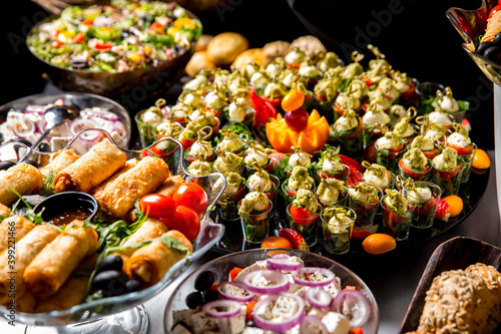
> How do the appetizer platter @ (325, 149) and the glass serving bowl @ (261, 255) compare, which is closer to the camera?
the glass serving bowl
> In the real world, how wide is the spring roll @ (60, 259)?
3.8 cm
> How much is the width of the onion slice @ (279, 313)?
5.2 cm
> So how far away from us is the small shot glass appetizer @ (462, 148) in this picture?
116.8 cm
